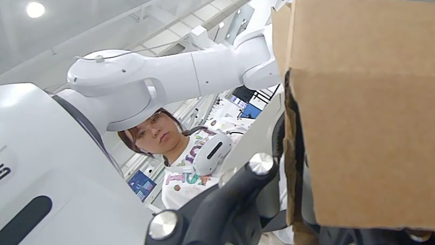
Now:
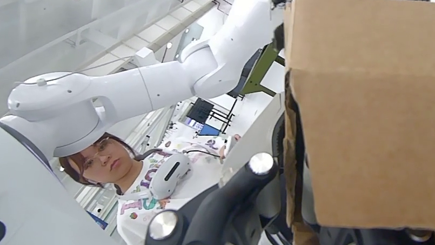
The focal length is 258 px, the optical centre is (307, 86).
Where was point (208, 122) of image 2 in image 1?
[252, 102]
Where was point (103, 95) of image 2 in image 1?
[155, 77]
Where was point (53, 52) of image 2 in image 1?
[119, 24]
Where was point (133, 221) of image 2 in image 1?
[176, 193]
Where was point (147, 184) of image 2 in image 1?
[192, 159]
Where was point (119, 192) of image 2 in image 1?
[167, 163]
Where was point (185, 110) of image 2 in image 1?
[231, 90]
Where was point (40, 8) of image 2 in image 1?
out of view
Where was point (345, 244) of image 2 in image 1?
on the gripper
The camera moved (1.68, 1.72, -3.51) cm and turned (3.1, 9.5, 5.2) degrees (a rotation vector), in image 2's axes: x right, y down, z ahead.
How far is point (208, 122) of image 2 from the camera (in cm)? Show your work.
Match in image 1: (252, 102)
Lens distortion: small
Without the rotation = (252, 102) rotated by (-3.1, -9.5, -5.2) degrees = (207, 124)
Parallax in y = 124 - 122 = 2 px, too small to triangulate
Depth by eye ≈ 482.7 cm
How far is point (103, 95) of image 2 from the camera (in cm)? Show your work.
Match in image 1: (155, 77)
Lens distortion: too large to triangulate
Depth by eye ≈ 44.2 cm
